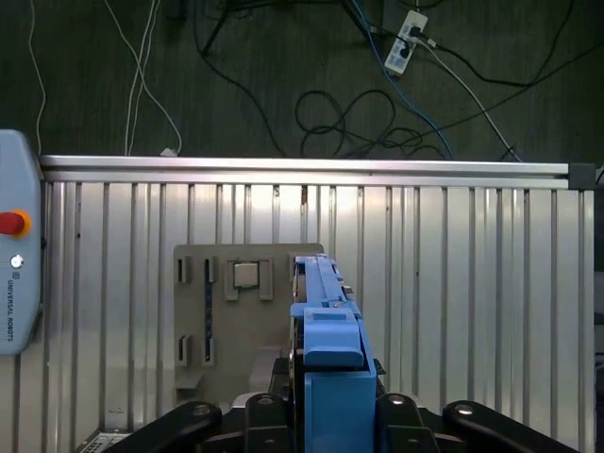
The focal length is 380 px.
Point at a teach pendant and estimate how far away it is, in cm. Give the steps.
Position in the image: (14, 274)
Edges: (20, 133), (20, 353)
Size in pixels = 353 - 133 = 220 px
Physical size: about 29.0 cm
Depth = focal length * physical size / size in pixels = 380 * 29.0 / 220 = 50.1 cm
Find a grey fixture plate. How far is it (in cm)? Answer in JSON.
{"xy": [236, 321], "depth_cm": 51.5}
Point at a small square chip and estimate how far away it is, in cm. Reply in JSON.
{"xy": [246, 275], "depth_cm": 50.9}
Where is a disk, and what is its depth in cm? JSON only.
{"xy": [326, 326], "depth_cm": 12.0}
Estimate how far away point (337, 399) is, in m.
0.111
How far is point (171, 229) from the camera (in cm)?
52.7
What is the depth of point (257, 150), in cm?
138.1
